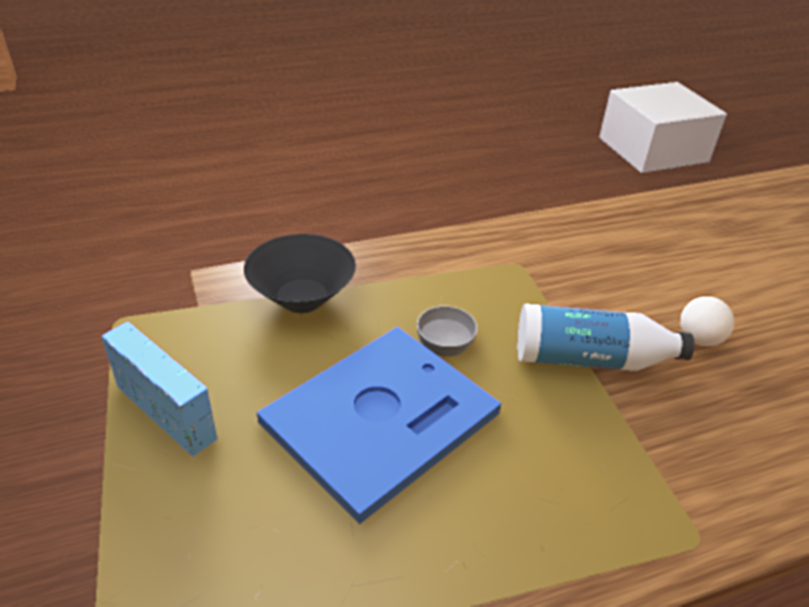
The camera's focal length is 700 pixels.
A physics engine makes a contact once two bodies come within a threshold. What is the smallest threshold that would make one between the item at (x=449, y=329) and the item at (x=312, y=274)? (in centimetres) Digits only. 8.7
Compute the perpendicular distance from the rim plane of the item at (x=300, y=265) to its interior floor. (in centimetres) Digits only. 4.4
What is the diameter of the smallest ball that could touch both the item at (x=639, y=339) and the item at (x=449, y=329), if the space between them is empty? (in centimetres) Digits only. 4.8
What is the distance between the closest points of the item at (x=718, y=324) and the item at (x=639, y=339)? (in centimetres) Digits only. 1.9
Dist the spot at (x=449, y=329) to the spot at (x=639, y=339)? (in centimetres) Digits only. 20.6
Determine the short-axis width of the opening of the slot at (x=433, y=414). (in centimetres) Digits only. 1.6
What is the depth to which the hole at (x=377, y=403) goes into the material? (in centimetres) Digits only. 0.8
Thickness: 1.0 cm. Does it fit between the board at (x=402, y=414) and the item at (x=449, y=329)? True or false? False
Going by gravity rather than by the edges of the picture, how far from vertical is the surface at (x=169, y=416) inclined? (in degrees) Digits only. 0
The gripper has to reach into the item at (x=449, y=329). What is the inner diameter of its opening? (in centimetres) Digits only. 6.5
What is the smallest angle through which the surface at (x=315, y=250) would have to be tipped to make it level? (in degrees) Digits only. 53
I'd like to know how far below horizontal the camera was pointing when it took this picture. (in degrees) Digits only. 40
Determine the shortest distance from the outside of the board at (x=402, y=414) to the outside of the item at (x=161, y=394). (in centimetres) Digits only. 4.1
